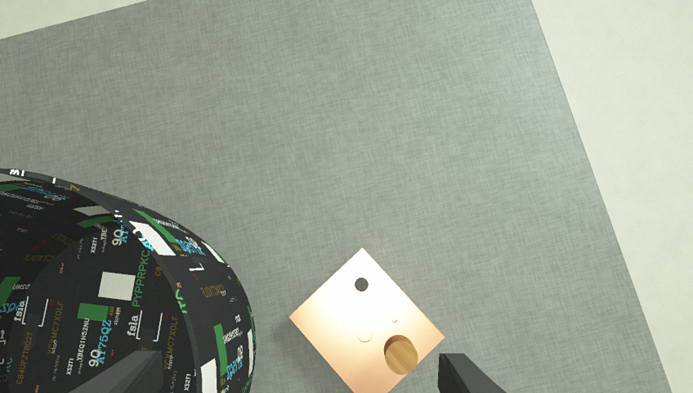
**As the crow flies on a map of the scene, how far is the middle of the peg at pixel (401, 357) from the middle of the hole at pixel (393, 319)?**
2.3 cm

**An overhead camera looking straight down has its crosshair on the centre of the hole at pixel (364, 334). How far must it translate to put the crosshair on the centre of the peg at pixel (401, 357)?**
2.8 cm

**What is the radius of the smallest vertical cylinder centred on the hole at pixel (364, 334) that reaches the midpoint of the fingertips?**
2.9 cm

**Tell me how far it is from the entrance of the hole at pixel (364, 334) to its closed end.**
0.4 cm

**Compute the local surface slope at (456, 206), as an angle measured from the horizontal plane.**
0°

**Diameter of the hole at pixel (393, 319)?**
0.5 cm

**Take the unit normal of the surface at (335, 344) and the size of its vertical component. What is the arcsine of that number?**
90°

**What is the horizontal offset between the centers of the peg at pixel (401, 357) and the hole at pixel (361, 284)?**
5.7 cm

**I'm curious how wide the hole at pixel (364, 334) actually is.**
1.2 cm

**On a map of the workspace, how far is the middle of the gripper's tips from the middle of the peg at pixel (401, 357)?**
5.6 cm

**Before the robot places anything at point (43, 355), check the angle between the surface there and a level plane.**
0°

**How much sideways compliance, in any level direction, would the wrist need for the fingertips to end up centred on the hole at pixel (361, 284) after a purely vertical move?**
2.1 cm

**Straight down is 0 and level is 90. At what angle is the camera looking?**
9°

